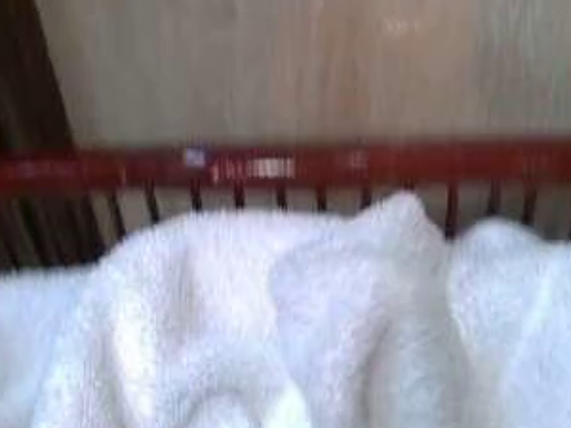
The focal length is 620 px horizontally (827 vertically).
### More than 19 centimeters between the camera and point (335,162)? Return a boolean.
True

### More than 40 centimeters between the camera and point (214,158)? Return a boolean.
False

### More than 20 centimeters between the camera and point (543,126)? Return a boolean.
True

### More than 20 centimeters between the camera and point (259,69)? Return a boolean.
True

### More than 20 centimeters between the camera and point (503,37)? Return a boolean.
True

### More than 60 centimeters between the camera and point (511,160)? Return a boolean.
False

